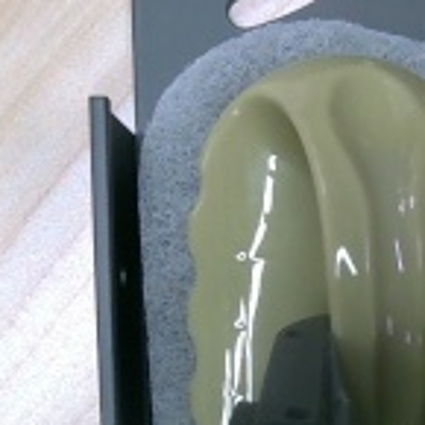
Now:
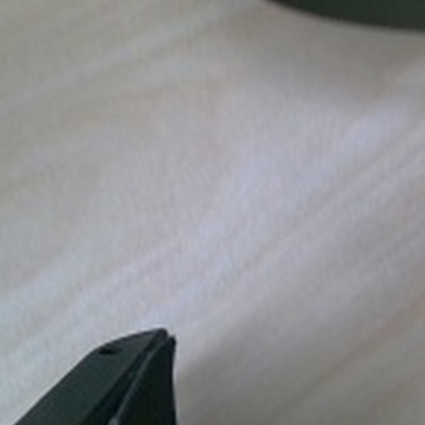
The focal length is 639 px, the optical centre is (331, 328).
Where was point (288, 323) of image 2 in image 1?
out of view
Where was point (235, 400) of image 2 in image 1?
out of view
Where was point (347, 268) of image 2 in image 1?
out of view
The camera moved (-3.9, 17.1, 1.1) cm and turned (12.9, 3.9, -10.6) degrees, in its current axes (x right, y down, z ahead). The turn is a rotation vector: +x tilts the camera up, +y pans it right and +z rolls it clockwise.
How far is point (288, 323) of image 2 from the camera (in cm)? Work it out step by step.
Same point in image 1: out of view, so can't triangulate
Estimated depth ~ 12.9 cm
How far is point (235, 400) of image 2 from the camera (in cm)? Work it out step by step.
Same point in image 1: out of view, so can't triangulate
Estimated depth ~ 12.6 cm
